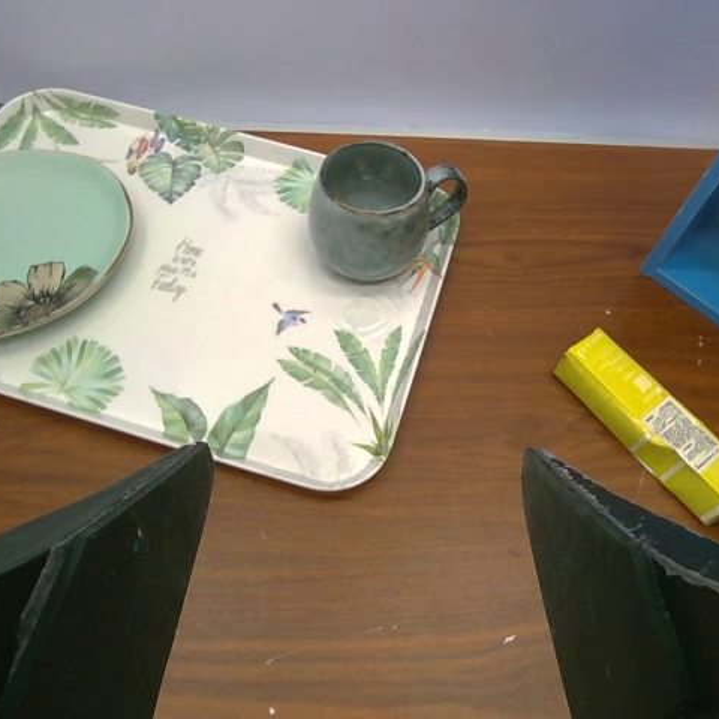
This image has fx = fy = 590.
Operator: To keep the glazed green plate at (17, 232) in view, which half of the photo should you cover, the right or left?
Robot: right
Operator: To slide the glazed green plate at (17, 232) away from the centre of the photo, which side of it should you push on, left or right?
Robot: right
